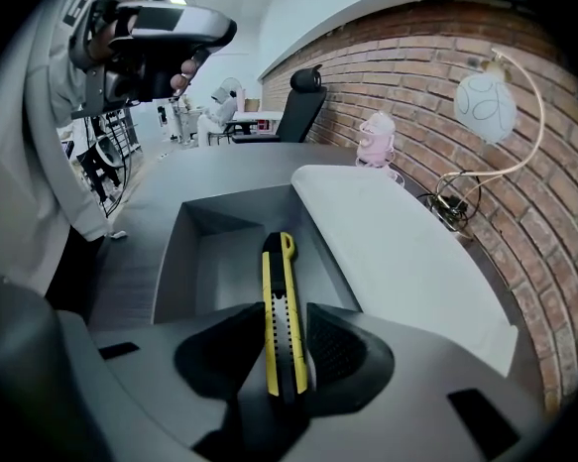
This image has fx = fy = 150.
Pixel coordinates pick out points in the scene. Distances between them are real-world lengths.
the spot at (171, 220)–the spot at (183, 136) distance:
160.0in
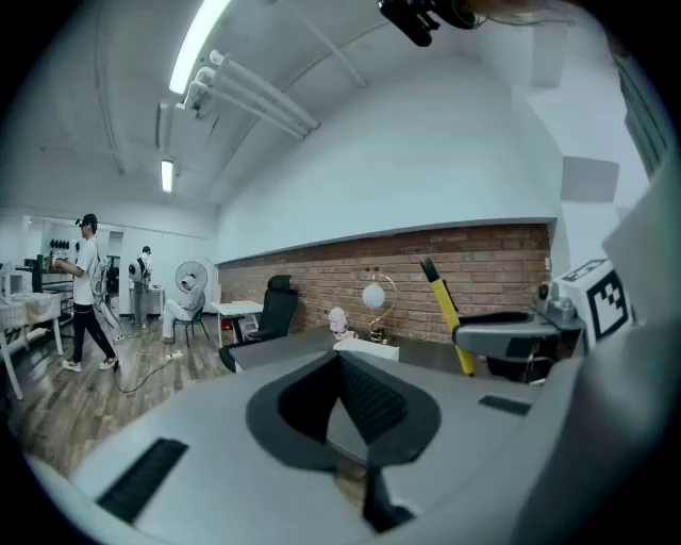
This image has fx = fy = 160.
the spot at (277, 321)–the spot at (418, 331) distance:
46.9in
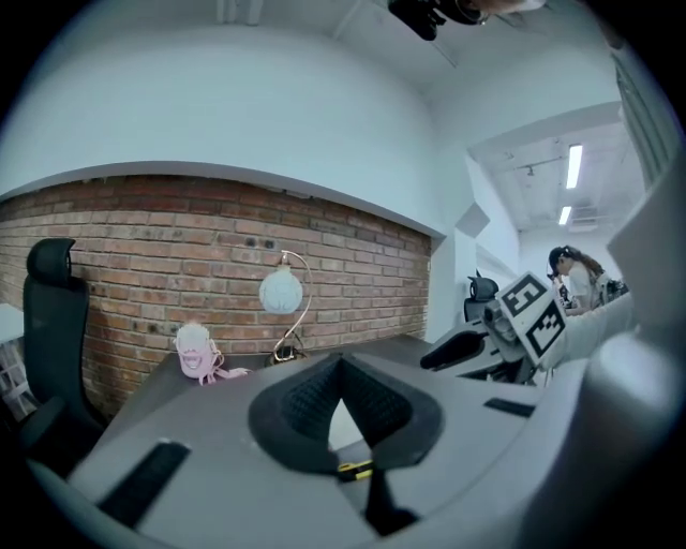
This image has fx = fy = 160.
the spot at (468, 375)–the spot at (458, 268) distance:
41.0in
